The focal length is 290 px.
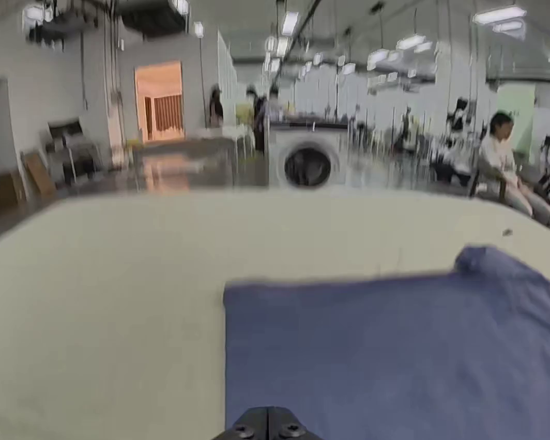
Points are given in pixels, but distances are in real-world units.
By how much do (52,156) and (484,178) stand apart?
6.725 metres

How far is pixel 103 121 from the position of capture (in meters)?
5.632

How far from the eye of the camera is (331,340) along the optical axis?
0.334 metres

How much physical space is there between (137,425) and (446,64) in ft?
26.974

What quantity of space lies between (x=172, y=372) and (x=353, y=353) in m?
0.214

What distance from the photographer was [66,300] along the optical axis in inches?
15.98

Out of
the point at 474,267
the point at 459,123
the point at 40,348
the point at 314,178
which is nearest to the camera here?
the point at 40,348

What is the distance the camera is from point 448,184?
4602 mm

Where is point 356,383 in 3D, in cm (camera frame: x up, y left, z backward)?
(-17.1, -8.9, -27.0)

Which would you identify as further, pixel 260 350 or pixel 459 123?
pixel 459 123

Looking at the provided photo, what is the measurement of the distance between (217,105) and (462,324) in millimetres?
6667

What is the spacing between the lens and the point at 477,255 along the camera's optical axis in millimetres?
507

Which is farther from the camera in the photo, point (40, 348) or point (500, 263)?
point (500, 263)

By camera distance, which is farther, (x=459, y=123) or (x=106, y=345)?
(x=459, y=123)

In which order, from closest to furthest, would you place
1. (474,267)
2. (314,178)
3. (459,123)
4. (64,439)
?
(64,439), (474,267), (314,178), (459,123)

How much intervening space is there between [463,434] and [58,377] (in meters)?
0.462

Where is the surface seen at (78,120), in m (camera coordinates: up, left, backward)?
(2.258, 3.948, -5.042)

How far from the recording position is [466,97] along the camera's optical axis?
19.434 feet

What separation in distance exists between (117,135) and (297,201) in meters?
6.683

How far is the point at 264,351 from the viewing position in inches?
12.48

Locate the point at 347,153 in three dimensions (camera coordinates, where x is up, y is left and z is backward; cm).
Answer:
(51.8, -54.5, -219.3)

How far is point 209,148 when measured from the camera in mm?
2003

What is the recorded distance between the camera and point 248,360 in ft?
0.997
